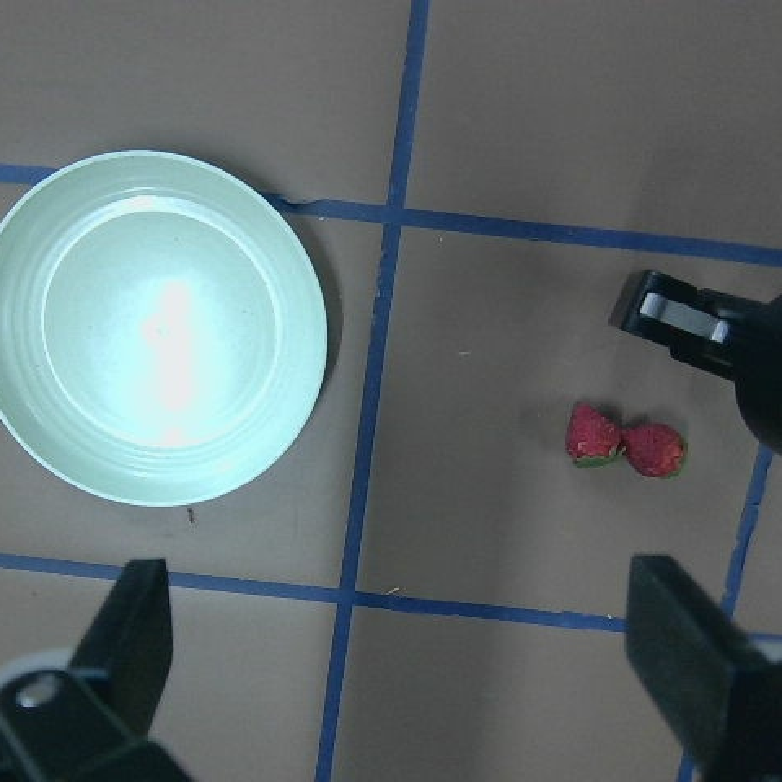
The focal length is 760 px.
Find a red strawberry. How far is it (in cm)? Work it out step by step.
Location: (595, 435)
Endpoints: (593, 408), (593, 465)
Apparent size = 465 − 408 = 57 px
Actual size ≈ 3.3 cm
Distance = focal length × actual size ÷ apparent size = 760 × 3.3 ÷ 57 = 44.0 cm
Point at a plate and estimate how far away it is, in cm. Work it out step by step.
Location: (150, 310)
Endpoints: (20, 200), (277, 457)
Apparent size = √((277 − 20)² + (457 − 200)²) = 363 px
Actual size ≈ 19.8 cm
Distance = focal length × actual size ÷ apparent size = 760 × 19.8 ÷ 363 = 41.5 cm
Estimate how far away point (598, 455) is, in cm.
43.0
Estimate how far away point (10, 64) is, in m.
0.417
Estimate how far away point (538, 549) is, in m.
0.475
